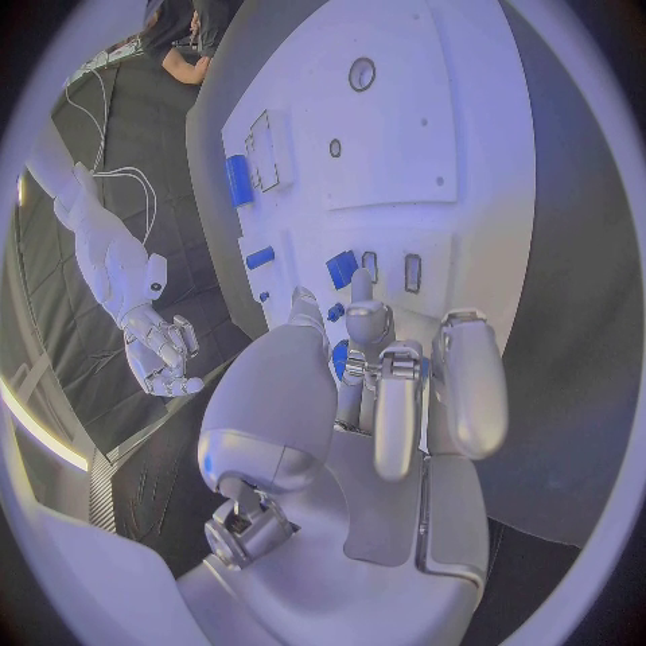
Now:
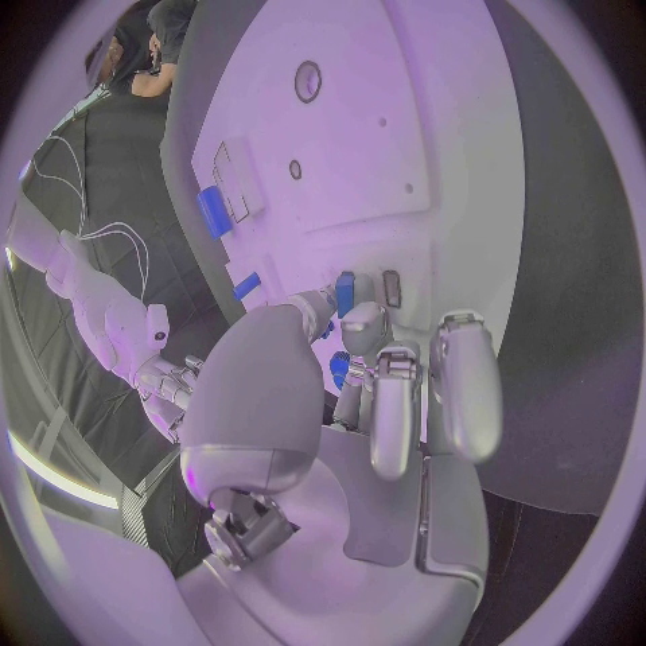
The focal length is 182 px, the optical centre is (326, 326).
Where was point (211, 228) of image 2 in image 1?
[233, 195]
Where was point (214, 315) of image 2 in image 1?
[214, 297]
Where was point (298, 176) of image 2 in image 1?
[336, 155]
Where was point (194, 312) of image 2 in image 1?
[192, 289]
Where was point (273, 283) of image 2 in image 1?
[288, 260]
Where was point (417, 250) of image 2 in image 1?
[440, 238]
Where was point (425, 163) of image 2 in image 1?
[456, 163]
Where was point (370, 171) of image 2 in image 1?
[407, 161]
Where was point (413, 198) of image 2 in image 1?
[443, 190]
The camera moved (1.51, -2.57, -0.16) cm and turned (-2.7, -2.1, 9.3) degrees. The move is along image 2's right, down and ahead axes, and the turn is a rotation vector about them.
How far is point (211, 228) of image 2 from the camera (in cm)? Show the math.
In image 1: (233, 195)
Lens distortion: too large to triangulate
Estimated depth ≈ 21.4 cm
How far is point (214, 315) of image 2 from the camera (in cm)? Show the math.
In image 1: (214, 297)
Lens distortion: too large to triangulate
Estimated depth ≈ 109.5 cm
